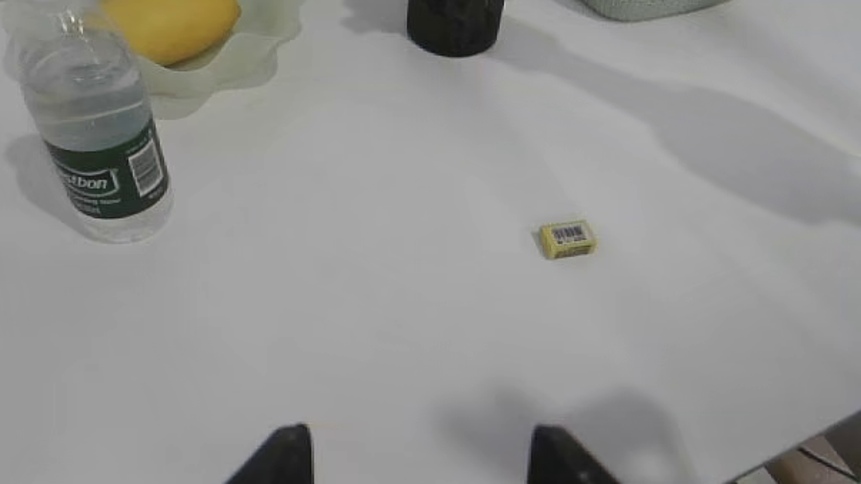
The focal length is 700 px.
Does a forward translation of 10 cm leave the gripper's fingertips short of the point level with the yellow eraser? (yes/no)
Yes.
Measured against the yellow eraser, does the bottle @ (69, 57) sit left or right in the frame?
left
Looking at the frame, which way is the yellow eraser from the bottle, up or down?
down
